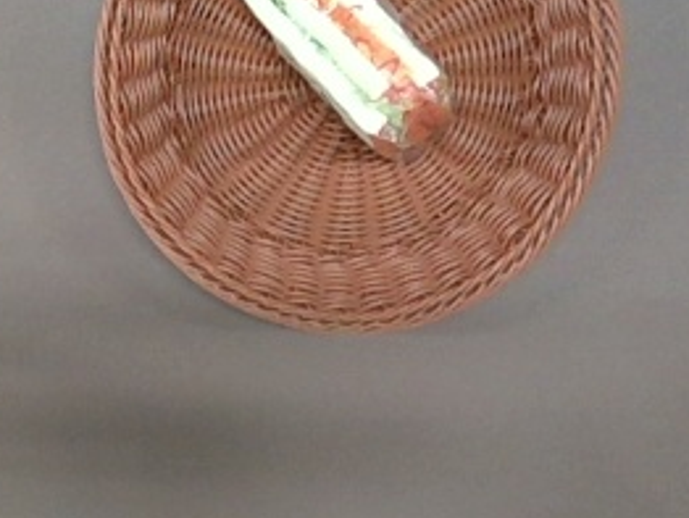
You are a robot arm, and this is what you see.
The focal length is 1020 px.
(1) distance from camera to pixel (x=308, y=406)?
A) 104.6cm
B) 162.0cm
C) 43.7cm
D) 67.6cm
Solution: D
(2) For this image, is pixel (x=17, y=351) less than 100cm away from the camera?
A) Yes
B) No
Solution: A
(3) What's the distance to pixel (x=637, y=211) from the camera position?
A) 65.9cm
B) 142.7cm
Solution: A
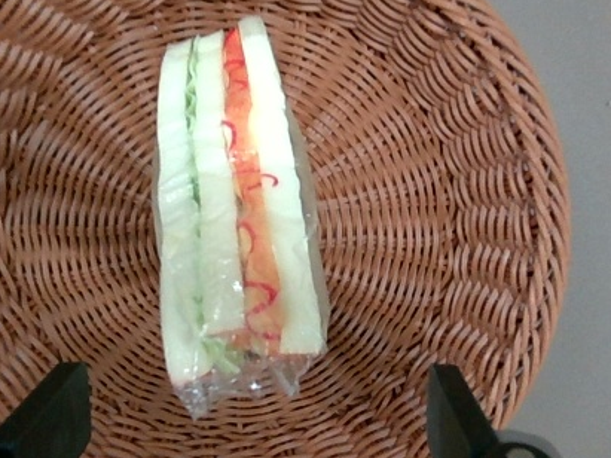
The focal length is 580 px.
(4) distance from camera to pixel (x=335, y=5)?
A) 38.0cm
B) 25.4cm
C) 17.0cm
D) 56.8cm
Solution: B
(5) For this image, is pixel (x=485, y=118) less than 40cm away from the camera?
A) Yes
B) No
Solution: A
(6) What's the distance to pixel (x=42, y=274) from the camera position?
A) 28.2cm
B) 51.7cm
C) 94.7cm
D) 15.4cm
Solution: A
